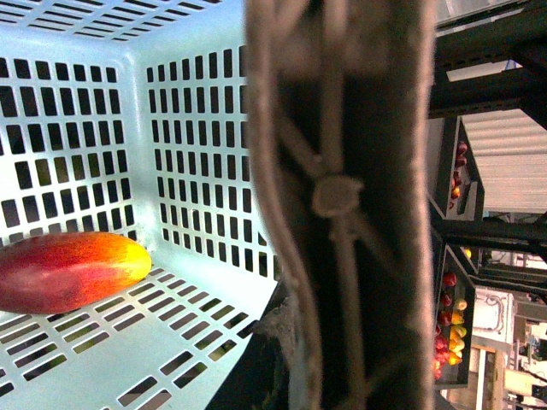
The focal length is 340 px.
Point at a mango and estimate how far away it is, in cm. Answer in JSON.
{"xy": [68, 272], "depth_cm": 24.1}
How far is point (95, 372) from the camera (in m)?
0.221
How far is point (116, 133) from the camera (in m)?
0.299
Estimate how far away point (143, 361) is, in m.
0.234
